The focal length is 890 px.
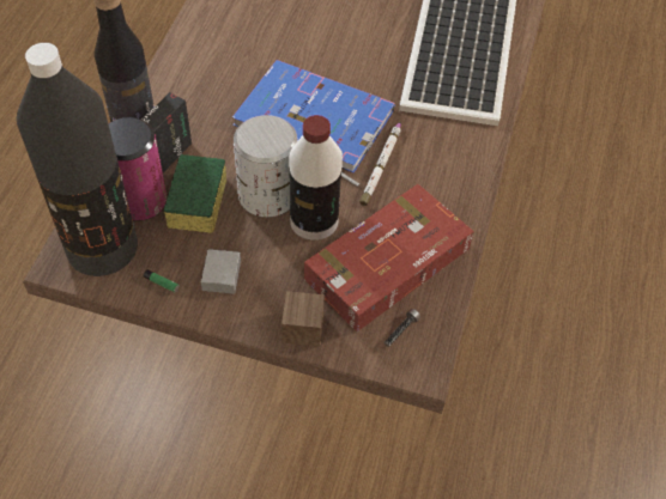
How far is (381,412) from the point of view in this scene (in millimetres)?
1731

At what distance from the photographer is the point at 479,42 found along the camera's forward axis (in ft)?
4.141

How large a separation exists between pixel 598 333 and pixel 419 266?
94.8cm

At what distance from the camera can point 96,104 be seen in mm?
870

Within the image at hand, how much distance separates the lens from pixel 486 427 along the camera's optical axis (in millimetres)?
1722

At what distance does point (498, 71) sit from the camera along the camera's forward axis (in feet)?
4.038

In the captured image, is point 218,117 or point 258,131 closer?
point 258,131

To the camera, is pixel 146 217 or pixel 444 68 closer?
pixel 146 217

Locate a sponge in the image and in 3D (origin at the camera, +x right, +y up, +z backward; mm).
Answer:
[195, 193], at (-165, 68, -1070)

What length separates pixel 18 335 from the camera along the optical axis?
179.6 cm

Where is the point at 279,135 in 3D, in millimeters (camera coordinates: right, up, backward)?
(-61, 131, -1030)

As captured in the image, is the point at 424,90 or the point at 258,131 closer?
the point at 258,131

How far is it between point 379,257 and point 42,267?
1.313 feet

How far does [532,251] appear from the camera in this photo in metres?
1.959

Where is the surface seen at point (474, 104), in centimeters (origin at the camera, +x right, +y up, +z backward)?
(18.5, 19.0, -119.4)

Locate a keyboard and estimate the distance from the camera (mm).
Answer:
(464, 37), 1268 mm

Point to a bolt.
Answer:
(398,332)

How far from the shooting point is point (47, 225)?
1958 millimetres

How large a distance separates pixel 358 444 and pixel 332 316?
732 millimetres

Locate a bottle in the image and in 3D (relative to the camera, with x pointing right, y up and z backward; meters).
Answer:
[76, 165], at (-0.258, 0.084, -0.880)

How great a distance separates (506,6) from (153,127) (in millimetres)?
557
